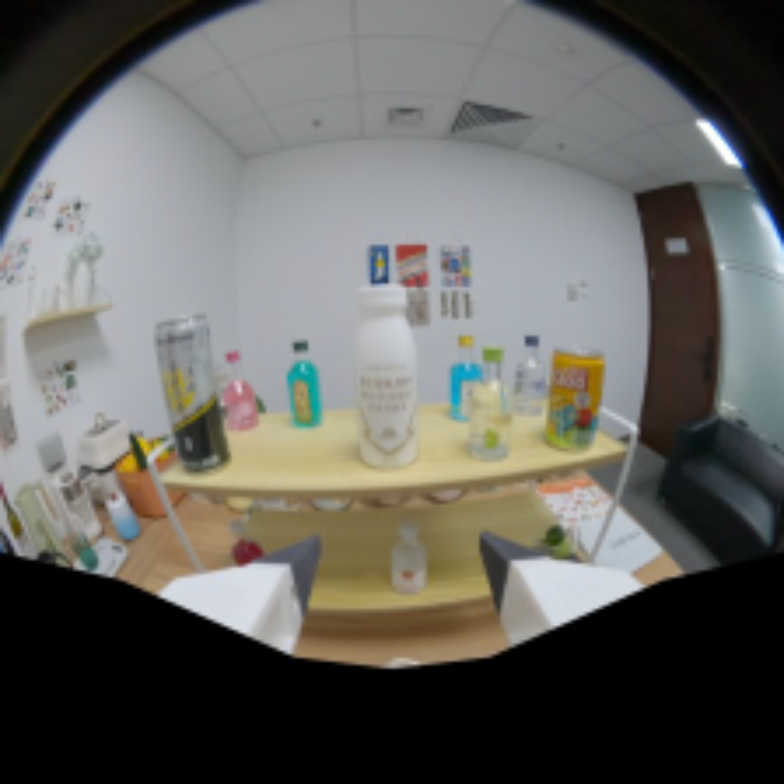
length (the white bottle near x=386, y=400)	14.7 cm.
the white bottle near x=386, y=400 grasp width	4.4 cm.
camera range to the white bottle near x=386, y=400	23.7 cm.
